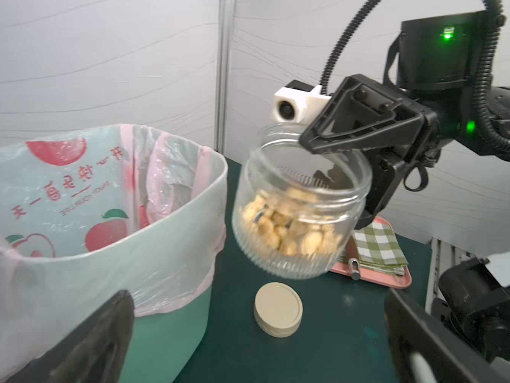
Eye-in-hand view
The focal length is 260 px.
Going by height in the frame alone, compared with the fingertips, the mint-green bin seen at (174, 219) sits higher.
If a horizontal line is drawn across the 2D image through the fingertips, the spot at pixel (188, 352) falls below it.
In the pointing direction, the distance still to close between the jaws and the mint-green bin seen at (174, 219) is 4.0 in.
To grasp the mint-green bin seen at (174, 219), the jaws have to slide left.
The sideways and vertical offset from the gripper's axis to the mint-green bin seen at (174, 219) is 2.6 in left and 1.7 in down.
